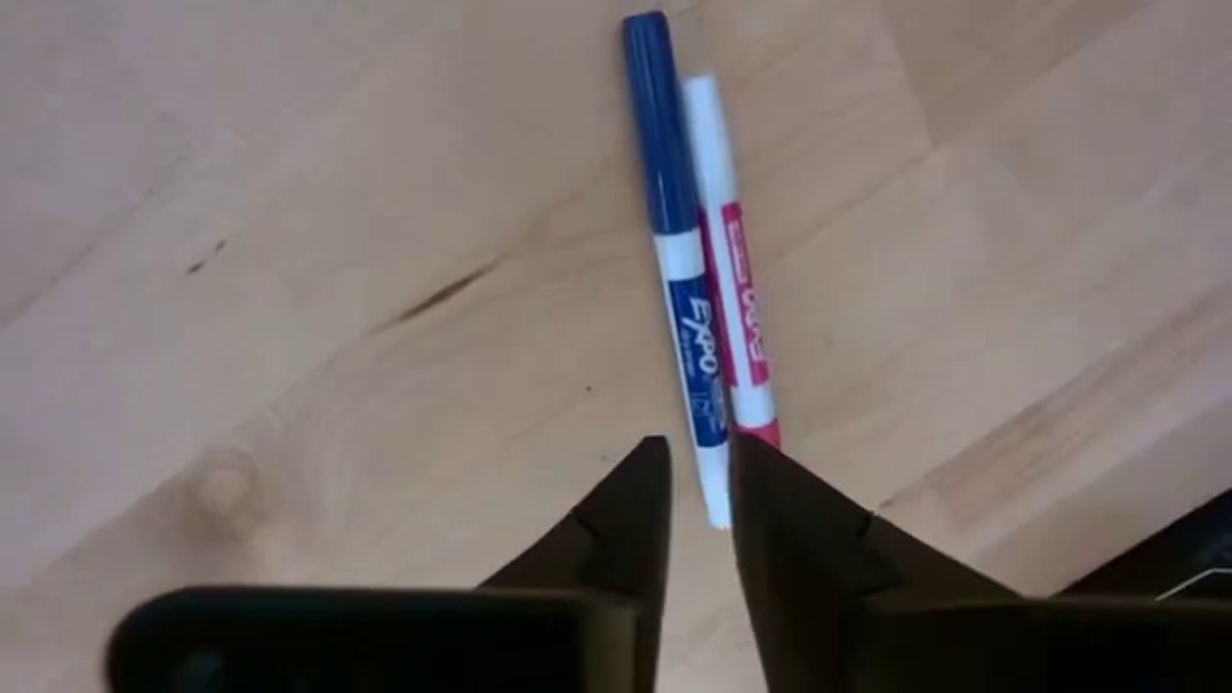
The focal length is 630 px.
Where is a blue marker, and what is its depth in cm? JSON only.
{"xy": [647, 39], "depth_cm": 13.1}
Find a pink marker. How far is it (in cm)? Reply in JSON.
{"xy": [745, 366], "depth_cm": 16.4}
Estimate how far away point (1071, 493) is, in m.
0.218
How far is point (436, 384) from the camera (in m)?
0.158
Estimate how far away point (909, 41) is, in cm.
14.9
